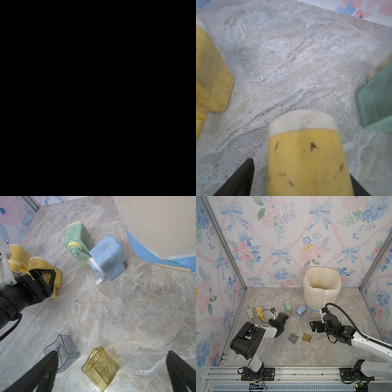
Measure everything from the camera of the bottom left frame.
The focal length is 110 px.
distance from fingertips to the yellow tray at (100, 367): 0.176 m.
